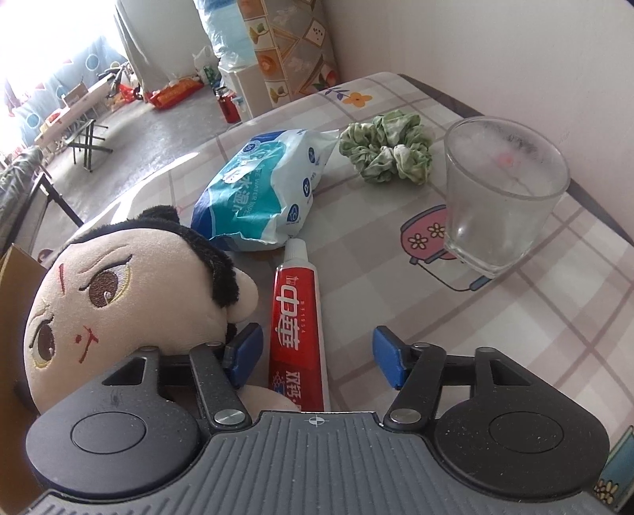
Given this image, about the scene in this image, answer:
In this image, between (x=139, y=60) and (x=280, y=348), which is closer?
(x=280, y=348)

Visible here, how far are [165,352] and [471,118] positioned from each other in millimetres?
204

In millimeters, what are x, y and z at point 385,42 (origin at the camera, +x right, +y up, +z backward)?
(141, 467, -498)

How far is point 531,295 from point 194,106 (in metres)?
2.009

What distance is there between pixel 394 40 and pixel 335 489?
66.9 cm

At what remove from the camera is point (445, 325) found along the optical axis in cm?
16.3

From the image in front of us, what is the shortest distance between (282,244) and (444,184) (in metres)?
0.144

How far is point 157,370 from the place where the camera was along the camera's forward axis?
76mm

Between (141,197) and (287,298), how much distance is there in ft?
0.886

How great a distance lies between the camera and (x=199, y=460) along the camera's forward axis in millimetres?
47

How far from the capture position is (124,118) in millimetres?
2070

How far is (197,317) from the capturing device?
12.0cm

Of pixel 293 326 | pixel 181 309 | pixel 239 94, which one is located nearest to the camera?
pixel 181 309

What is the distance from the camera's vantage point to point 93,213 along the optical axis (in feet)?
3.897

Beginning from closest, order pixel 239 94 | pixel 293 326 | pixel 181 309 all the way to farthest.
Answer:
pixel 181 309, pixel 293 326, pixel 239 94

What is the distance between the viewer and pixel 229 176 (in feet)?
0.686

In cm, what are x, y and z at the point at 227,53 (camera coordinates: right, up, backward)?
(-29.5, 67.1, -75.2)

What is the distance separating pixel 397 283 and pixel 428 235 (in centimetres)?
4.6

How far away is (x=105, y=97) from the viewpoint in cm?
160.3

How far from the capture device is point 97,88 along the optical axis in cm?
151.3

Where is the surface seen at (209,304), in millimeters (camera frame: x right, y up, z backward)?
(-50, -19, -129)

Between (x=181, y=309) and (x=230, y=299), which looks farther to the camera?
(x=230, y=299)

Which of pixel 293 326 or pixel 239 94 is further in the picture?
pixel 239 94
